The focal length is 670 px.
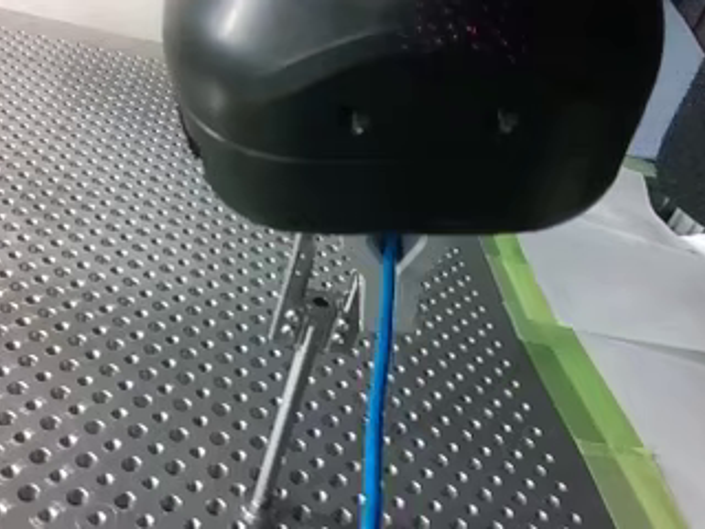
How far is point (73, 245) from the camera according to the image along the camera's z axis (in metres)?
0.435

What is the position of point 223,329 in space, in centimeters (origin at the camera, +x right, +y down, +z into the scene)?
(-7.9, 4.0, 40.5)

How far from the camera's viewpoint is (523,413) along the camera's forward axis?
1.368ft

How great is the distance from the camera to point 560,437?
0.408m

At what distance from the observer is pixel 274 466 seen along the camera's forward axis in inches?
11.41

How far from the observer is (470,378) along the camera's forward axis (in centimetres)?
43.2

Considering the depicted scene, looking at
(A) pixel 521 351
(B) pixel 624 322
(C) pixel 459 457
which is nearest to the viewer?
(C) pixel 459 457

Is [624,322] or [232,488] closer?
[232,488]

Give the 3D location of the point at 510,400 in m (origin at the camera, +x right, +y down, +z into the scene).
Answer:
(0.100, 0.086, 0.425)

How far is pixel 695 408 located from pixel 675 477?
87 mm

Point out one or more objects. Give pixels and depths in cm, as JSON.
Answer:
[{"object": "forked clip", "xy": [305, 316], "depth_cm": 24.2}]

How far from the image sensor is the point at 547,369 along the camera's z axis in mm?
464

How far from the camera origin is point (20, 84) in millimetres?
611

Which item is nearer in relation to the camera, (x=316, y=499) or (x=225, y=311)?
(x=316, y=499)

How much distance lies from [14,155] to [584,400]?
450 millimetres

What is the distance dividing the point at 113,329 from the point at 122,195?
6.13 inches

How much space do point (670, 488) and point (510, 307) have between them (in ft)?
0.555

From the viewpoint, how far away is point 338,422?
36.8 cm
